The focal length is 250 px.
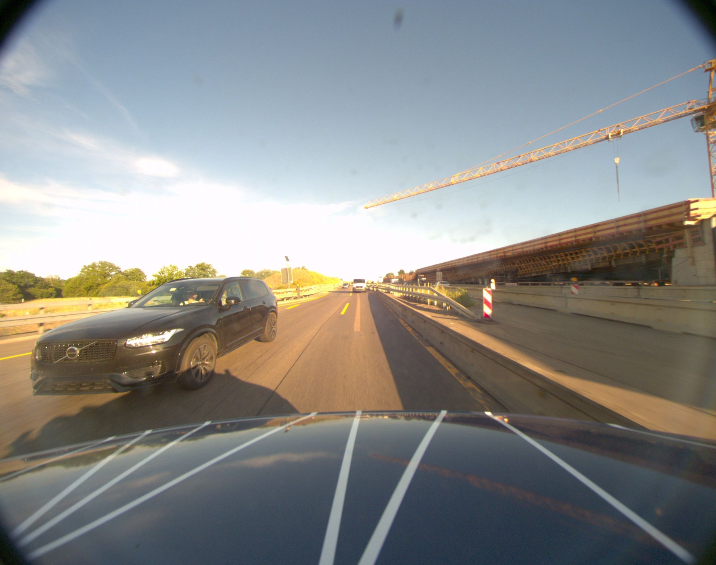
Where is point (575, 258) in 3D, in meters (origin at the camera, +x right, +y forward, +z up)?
(23.70, 27.53, 2.92)

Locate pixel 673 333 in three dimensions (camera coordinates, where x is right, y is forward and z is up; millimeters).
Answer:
(8104, 6488, -1241)

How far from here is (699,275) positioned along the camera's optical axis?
1582cm

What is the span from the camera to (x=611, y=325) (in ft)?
27.6

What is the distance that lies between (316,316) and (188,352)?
9367mm

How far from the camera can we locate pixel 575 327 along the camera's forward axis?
8.25m

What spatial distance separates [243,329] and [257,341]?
0.93m

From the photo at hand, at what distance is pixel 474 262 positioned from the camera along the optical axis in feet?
142

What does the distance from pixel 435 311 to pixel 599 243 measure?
20635 mm

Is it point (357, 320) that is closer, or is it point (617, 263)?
point (357, 320)

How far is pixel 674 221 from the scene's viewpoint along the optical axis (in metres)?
16.3

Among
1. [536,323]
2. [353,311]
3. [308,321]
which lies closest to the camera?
[536,323]

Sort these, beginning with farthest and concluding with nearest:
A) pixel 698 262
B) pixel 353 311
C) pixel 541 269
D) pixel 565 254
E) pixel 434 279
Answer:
pixel 434 279
pixel 541 269
pixel 565 254
pixel 698 262
pixel 353 311

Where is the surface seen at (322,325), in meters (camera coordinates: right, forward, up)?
(-1.46, 9.89, -1.60)

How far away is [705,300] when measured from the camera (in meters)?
13.5

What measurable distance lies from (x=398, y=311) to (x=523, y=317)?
16.8 feet

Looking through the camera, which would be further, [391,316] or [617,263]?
[617,263]

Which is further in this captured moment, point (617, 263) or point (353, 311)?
point (617, 263)

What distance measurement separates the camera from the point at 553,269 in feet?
96.0

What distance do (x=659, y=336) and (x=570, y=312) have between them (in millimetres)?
3722

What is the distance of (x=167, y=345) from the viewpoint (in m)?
3.50

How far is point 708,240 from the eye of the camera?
15426 millimetres

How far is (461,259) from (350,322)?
43022mm
